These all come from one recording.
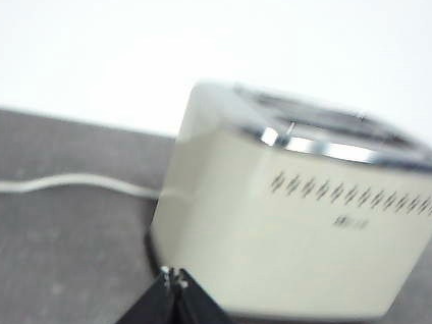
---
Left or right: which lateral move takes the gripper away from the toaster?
left

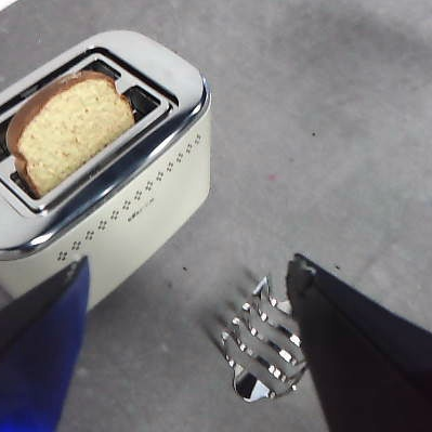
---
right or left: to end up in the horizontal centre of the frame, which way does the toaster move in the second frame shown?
right

